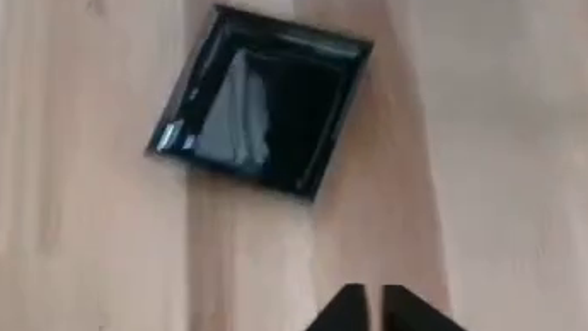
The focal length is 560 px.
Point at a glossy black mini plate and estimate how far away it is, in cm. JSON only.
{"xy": [251, 123], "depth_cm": 20.4}
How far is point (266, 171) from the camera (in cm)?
19.8
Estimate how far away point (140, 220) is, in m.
0.201
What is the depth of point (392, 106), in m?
0.202
